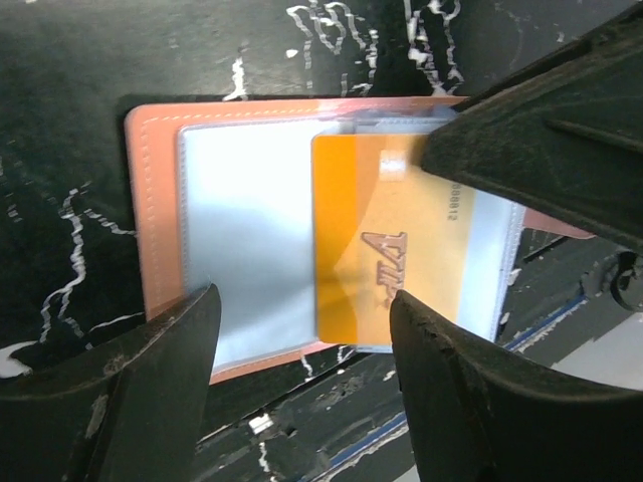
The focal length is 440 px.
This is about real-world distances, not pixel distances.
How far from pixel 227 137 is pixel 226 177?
0.041 ft

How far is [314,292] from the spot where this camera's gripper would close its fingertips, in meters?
0.02

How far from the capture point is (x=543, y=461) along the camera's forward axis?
0.06m

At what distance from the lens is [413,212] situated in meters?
0.15

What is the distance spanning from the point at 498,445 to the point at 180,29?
119 millimetres

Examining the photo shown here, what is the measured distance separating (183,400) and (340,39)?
0.383ft

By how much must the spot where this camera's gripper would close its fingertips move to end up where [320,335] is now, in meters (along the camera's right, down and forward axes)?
(0.007, 0.019, 0.027)

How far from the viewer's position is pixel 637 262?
0.33 metres

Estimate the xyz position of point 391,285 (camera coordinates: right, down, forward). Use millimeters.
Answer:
(27, 17, 167)

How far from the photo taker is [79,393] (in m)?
0.06

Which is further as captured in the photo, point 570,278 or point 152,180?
point 570,278

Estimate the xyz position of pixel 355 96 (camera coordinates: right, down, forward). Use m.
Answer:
(0.012, -0.050, 0.152)

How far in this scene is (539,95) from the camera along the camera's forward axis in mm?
117

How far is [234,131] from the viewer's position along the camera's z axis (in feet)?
0.43

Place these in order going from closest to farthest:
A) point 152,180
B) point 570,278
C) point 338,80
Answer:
point 152,180
point 338,80
point 570,278

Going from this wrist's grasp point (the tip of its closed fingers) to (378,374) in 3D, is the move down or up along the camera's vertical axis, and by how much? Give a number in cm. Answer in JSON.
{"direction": "down", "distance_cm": 5.1}

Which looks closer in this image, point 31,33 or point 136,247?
point 31,33

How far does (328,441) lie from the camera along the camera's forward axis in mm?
229

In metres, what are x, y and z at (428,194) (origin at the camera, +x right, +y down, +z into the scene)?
(0.037, -0.016, 0.153)

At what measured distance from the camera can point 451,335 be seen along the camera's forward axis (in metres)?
0.10

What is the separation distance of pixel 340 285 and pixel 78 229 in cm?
9.1

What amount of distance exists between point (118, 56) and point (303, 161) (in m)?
0.06

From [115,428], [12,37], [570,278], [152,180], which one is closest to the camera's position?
[115,428]

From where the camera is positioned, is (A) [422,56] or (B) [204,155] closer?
(B) [204,155]

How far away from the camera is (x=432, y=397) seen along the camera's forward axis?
96 millimetres

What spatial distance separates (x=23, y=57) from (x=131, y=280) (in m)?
0.07

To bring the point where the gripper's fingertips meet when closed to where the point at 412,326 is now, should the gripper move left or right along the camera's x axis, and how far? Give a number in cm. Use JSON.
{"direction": "right", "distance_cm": 3.1}
